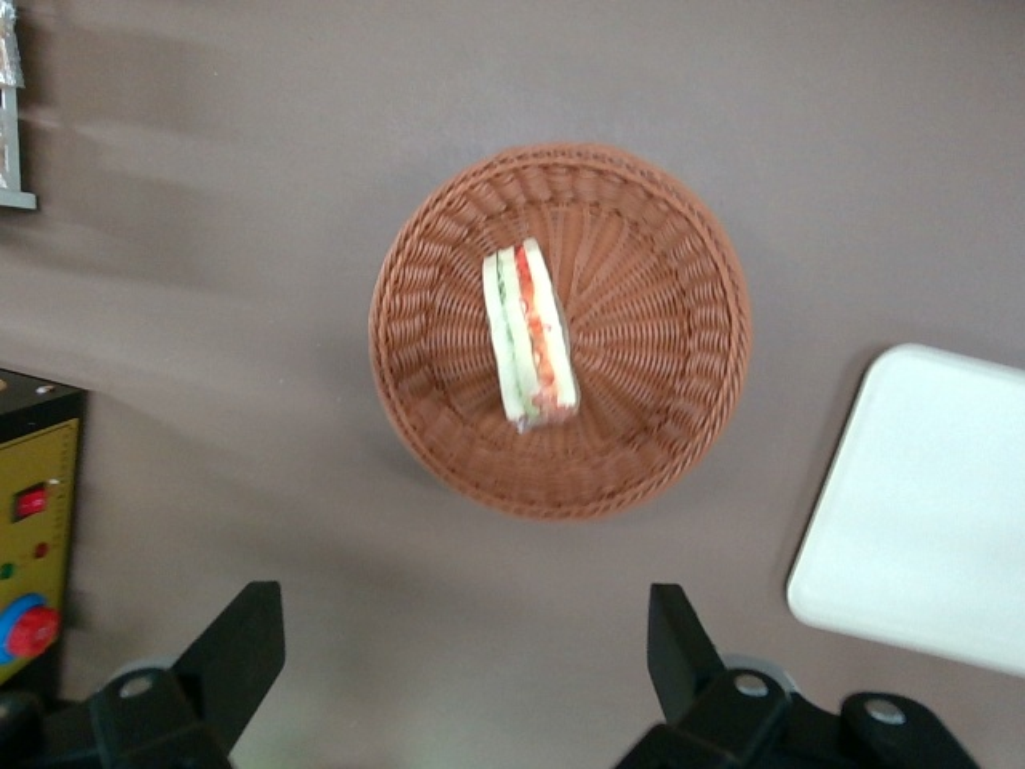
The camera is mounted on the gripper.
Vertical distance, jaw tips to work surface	38.5cm
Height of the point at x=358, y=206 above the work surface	0.0cm
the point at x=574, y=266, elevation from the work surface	1.8cm
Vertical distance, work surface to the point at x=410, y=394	4.0cm
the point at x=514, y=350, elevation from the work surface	10.2cm
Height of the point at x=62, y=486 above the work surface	3.1cm
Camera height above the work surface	53.3cm
